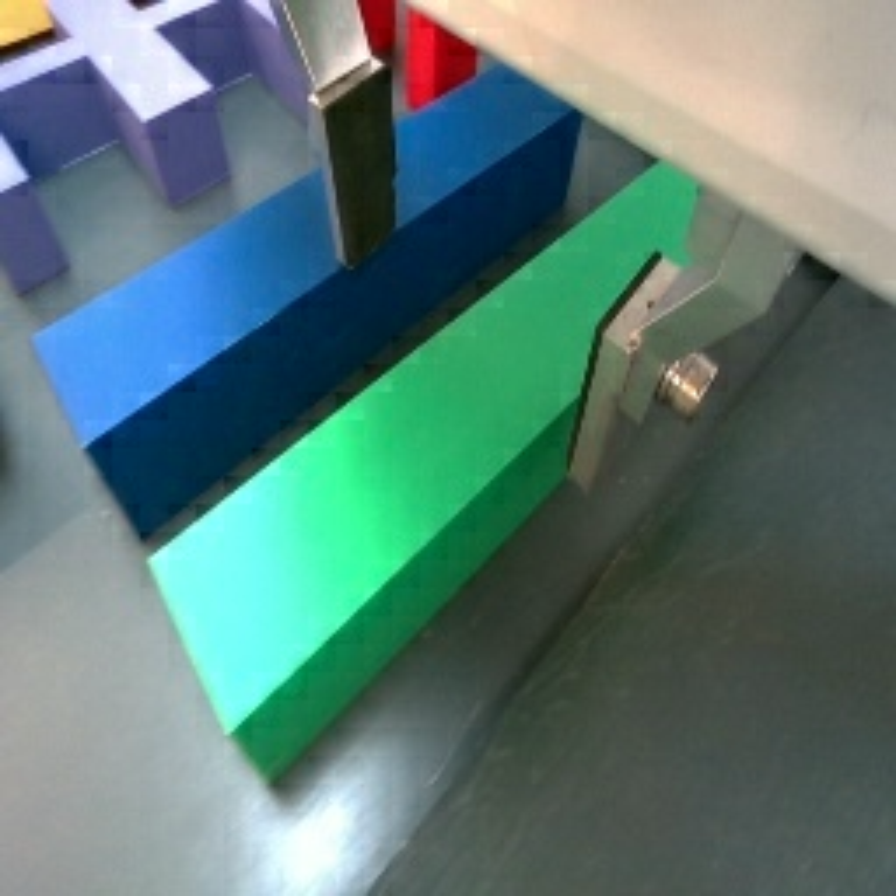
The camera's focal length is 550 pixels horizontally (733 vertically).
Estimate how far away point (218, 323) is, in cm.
15.5
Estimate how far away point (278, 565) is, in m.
0.123
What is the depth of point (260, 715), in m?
0.113
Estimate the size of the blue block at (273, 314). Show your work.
Actual size ≈ 19.1 cm
Edges: (80, 441), (575, 118)
Size in pixels = √((575 - 80)² + (441 - 118)²) = 591 px
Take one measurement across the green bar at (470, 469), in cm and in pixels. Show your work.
Actual size ≈ 5.5 cm
Edges: (379, 382), (523, 521)
Size in pixels = √((523 - 379)² + (521 - 382)²) = 200 px
